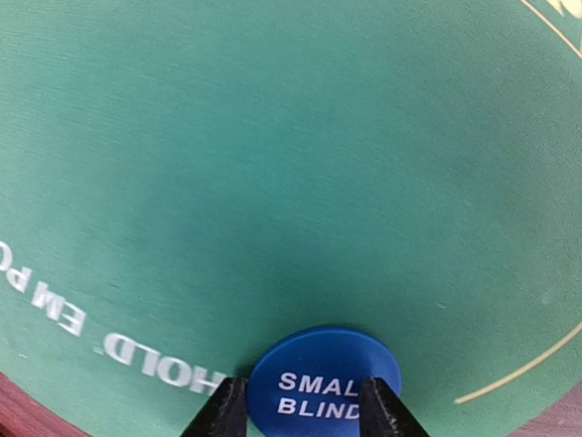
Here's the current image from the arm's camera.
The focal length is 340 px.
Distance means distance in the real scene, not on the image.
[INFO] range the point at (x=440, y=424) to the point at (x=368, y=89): 11.9 cm
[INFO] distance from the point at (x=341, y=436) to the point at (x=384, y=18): 12.9 cm
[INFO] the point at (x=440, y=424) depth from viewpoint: 10.2 cm
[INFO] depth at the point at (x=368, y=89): 8.5 cm
